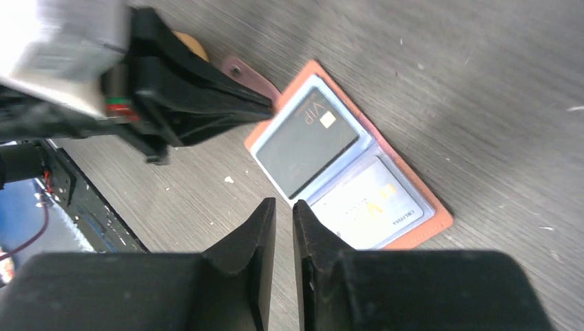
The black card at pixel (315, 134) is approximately 5.3 centimeters in width.
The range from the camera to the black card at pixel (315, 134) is 23.8 centimeters.
